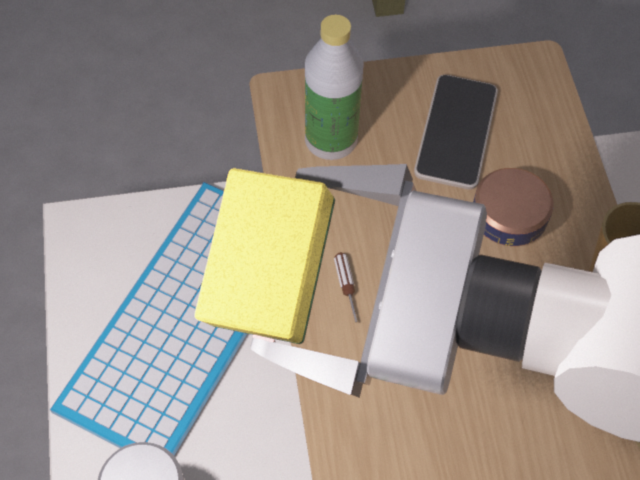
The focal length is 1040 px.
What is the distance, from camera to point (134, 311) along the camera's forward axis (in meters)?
1.066

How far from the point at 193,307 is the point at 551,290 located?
525 mm

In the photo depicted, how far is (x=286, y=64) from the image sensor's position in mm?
2167

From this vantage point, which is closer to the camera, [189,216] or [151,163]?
[189,216]

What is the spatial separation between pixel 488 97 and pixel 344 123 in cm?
20.0

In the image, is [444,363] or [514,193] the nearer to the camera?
[444,363]

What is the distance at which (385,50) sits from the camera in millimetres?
2190

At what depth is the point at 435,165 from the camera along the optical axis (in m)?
1.173

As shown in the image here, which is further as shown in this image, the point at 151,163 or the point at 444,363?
the point at 151,163

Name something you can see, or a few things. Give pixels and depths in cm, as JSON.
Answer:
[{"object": "keyboard", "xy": [156, 345], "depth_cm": 104.8}, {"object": "can", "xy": [514, 206], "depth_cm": 111.6}]

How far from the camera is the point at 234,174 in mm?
696

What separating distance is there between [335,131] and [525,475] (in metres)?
0.415

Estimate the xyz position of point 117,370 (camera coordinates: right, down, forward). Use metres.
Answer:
(-0.203, 0.131, 1.037)

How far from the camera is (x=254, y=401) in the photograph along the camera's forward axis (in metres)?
1.040

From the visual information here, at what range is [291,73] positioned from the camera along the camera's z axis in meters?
1.247

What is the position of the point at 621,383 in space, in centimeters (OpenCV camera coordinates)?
(17.3, 8.2, 59.5)

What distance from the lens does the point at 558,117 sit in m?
1.220

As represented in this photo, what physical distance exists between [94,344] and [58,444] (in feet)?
0.344
